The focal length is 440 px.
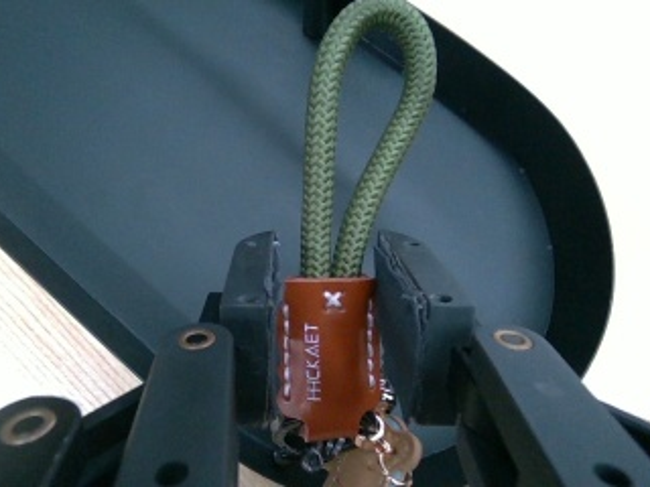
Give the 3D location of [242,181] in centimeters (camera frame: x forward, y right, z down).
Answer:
(17.2, -3.3, -2.4)

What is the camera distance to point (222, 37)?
185 mm

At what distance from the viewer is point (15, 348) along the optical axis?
0.499 feet

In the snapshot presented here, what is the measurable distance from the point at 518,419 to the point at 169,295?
0.132m

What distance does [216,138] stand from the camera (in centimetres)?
17.5

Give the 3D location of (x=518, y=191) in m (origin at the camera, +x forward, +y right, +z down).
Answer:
(0.176, 0.074, -0.020)

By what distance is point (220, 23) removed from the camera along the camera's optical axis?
0.612 ft

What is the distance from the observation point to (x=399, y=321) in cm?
8.6

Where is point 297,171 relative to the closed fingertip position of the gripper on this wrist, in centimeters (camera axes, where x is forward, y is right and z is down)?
(6.2, -1.1, -3.5)

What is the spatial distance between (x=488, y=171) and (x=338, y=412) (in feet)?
0.397

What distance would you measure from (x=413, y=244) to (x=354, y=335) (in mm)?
24

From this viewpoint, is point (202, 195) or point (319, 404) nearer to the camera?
point (319, 404)

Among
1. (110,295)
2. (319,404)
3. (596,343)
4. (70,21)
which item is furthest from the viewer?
(70,21)

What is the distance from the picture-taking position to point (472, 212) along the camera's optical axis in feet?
0.570

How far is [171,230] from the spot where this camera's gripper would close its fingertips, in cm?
8.0

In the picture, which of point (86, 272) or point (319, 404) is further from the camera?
point (86, 272)

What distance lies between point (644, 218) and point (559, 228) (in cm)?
4.1

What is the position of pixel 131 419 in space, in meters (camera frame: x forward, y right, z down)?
(0.064, -0.029, 0.026)

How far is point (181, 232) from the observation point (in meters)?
0.166

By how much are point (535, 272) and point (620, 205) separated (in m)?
0.046

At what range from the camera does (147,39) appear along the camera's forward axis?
0.183 meters

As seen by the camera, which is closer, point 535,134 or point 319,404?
point 319,404

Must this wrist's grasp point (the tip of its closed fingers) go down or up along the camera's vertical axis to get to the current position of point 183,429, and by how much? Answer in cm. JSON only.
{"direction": "down", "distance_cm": 1.6}

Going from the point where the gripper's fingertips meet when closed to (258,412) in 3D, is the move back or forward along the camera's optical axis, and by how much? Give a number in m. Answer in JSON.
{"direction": "back", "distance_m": 0.034}

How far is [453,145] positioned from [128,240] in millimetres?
132

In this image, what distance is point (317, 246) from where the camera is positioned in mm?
96

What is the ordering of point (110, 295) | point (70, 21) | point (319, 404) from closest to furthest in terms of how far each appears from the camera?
point (319, 404), point (110, 295), point (70, 21)
